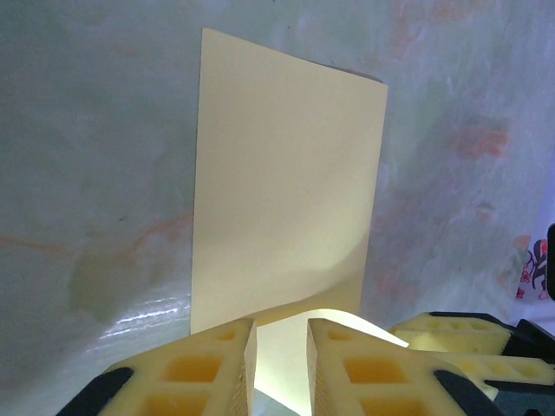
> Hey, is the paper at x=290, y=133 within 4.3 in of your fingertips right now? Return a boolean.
true
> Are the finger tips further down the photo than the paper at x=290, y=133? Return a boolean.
true
